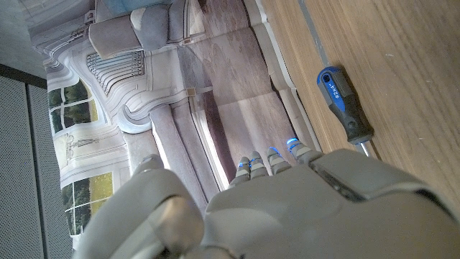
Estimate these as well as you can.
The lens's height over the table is 0.157 m.
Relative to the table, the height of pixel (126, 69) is 0.449 m.
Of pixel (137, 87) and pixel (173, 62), pixel (137, 87) is higher.
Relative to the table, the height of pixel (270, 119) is 0.095 m.
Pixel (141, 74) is 0.406 m above the table.
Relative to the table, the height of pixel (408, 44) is 0.000 m.
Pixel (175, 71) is 0.309 m above the table.
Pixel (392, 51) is 0.000 m above the table.
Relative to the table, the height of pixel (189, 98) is 0.279 m.
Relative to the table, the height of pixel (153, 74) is 0.371 m.
